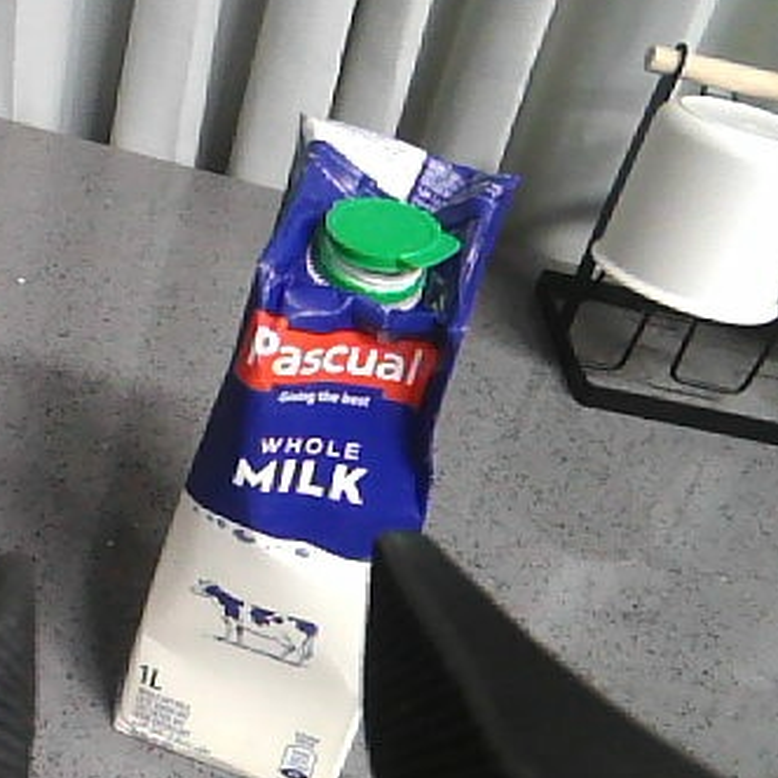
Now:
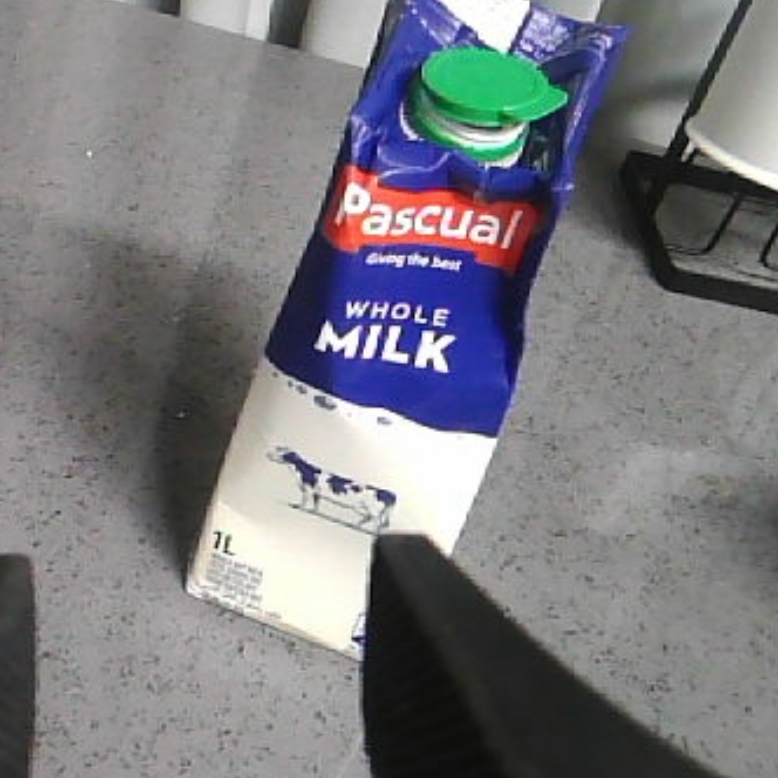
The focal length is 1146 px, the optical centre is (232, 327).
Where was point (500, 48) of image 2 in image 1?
[399, 195]
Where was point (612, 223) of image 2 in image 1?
[529, 340]
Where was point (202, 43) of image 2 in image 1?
[133, 170]
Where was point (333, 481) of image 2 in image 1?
[256, 613]
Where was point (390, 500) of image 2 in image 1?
[311, 630]
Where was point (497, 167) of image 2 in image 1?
[398, 310]
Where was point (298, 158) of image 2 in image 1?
[226, 281]
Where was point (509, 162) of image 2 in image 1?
[409, 305]
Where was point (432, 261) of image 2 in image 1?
[341, 397]
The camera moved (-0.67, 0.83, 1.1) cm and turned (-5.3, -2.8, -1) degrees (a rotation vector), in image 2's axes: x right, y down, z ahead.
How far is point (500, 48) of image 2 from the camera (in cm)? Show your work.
Same point in image 1: (399, 195)
Lens distortion: small
With the camera's turn undone = (399, 195) rotated by (5.3, 2.8, 1) degrees = (463, 88)
Shift in y = 88 − 48 = 40 px
Pixels from centre = 88 − 327 = -239 px
Depth = (focal length × move down − pixels from centre × move ahead) / shift = (1146 × 0.83 − (-239) × 1.1) / 40 = (951.18 − (-262.9)) / 40 = 1214.08 / 40 = 30.4 cm
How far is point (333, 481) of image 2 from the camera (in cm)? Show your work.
Same point in image 1: (256, 613)
Lens distortion: small
With the camera's turn undone = (256, 613) rotated by (5.3, 2.8, 1) degrees = (307, 504)
Shift in x = 307 − 333 = -26 px
Pixels from centre = 307 − 232 = 75 px
Depth = (focal length × move right − pixels from centre × move ahead) / shift = (1146 × (-0.67) − 75 × 1.1) / (-26) = (-767.82 − 82.5) / (-26) = -850.32 / (-26) = 32.7 cm
